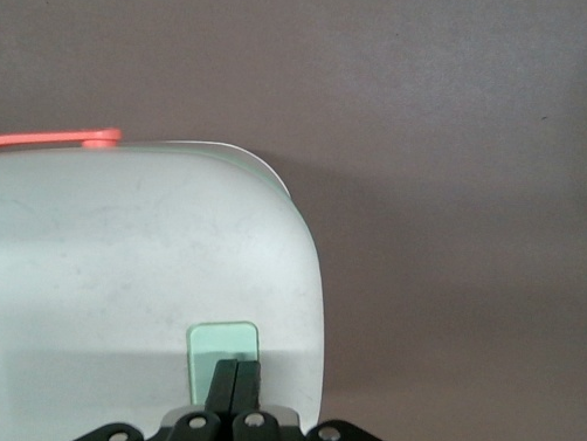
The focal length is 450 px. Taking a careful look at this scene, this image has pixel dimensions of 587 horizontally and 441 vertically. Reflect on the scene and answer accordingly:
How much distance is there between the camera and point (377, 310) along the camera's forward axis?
0.356 meters

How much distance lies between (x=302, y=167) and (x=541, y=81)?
0.180 m

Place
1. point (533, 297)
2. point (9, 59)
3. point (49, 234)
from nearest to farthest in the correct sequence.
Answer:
point (49, 234) < point (9, 59) < point (533, 297)

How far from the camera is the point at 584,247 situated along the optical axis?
35.4 centimetres

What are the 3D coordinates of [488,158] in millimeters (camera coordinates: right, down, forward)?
(142, -45, 335)

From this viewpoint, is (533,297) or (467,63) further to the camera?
(533,297)

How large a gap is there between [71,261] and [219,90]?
198 mm

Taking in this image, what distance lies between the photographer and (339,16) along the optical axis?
30.8 centimetres

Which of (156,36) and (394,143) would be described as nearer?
(156,36)

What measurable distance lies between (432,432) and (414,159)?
0.230 metres

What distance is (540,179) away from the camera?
1.118 feet

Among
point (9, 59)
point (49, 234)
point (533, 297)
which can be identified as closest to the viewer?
point (49, 234)

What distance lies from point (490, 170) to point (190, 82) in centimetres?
22.6

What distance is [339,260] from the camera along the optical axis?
1.130 feet

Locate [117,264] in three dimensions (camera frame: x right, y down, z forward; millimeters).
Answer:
(-59, 15, 147)

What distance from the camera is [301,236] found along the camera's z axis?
0.165 meters

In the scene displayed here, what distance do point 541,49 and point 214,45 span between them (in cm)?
22.8

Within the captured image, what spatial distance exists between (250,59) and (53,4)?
13.8 centimetres

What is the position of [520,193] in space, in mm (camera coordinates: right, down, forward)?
(169, -20, 342)

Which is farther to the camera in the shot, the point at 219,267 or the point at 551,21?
the point at 551,21

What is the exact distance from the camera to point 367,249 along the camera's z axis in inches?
13.55

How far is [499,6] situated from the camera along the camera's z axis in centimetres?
31.3

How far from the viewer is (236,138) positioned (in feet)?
1.051
